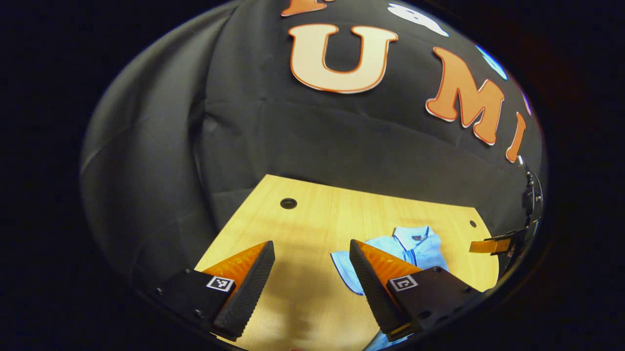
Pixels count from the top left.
More than 0.15 m between the camera and the surface at (218, 273)? Answer yes or no.
Answer:
No.
Tell me how far it is between the shirt at (407, 249) and the surface at (295, 149). [m] Tell me briefly.
Answer:
They're about 0.524 m apart.
How far away does the shirt at (407, 249) sit from the point where this was shot (m)? Tell me briefly.
Answer:
It's roughly 0.352 m from the lens.
Who's farther from the camera here, the surface at (388, 223) or the surface at (399, 204)? Tell me briefly.
Answer:
Looks like the surface at (399, 204).
The surface at (303, 155) is less than 0.38 m from camera, true? Answer yes or no.
Answer:
No.
Distance, the surface at (393, 225) to the surface at (303, 155) (m)? Tell me briefly.
Answer:
Close to 0.419 m.
What's the distance from my viewpoint to the surface at (393, 225) (m)? Tell me briefly.
Answer:
Its depth is about 0.451 m.
What distance is the surface at (253, 140) from the camera at (m)? Tell me briefly.
Answer:
0.533 m from the camera.
